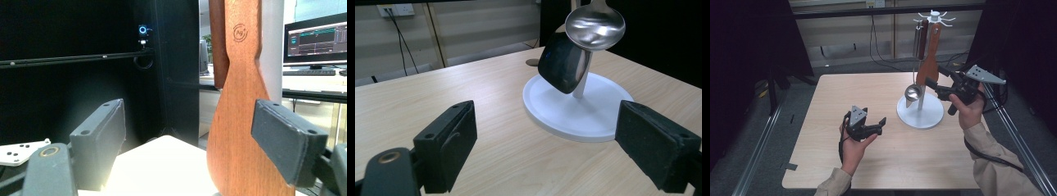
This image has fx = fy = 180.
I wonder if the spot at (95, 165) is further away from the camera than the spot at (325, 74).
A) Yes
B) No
B
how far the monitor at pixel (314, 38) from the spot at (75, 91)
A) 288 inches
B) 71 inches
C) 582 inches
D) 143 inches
B
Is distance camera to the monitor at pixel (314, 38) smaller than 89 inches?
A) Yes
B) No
A
